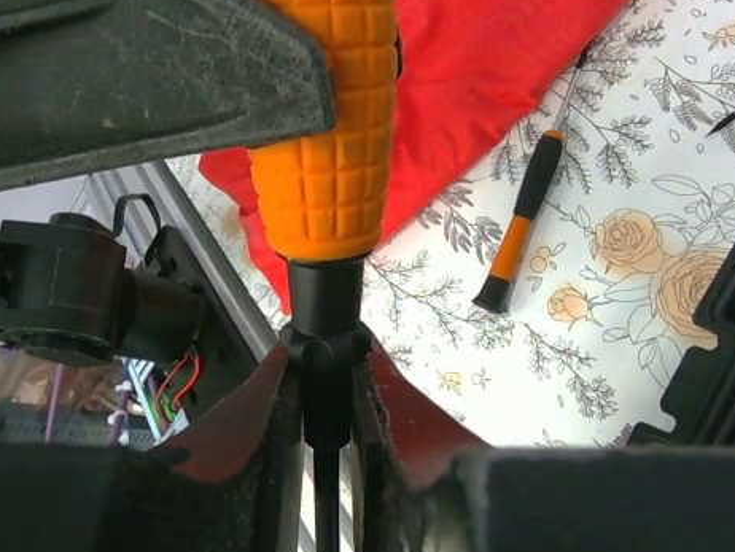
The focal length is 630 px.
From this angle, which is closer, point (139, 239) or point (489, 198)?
point (489, 198)

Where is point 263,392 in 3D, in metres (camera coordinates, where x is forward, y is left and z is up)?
(0.100, 0.017, -0.019)

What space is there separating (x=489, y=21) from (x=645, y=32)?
2.97 inches

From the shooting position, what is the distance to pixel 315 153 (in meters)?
0.095

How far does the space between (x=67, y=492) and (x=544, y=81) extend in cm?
32.6

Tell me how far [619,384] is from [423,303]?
0.111 meters

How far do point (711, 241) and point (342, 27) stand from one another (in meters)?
0.228

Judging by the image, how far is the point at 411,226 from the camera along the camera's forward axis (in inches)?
14.34

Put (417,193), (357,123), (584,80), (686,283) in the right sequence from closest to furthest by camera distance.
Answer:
(357,123) → (686,283) → (584,80) → (417,193)

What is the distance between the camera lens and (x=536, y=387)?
294mm

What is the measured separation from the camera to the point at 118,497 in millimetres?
32

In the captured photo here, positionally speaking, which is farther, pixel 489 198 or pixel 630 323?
pixel 489 198

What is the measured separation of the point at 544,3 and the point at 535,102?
4.7 centimetres

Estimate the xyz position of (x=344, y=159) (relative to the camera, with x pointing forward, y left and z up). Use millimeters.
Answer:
(96, 4, 18)

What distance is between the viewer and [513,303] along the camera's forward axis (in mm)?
312

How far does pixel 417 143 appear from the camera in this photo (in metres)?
0.351

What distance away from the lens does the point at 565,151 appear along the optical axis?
314 millimetres

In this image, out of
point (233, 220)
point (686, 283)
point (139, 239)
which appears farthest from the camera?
point (139, 239)

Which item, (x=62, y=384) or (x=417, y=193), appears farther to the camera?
(x=62, y=384)

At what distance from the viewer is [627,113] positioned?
0.298 meters

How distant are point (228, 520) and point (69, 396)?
0.586 meters

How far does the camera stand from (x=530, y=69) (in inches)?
12.53

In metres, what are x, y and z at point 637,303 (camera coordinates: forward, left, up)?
(0.275, -0.116, -0.012)
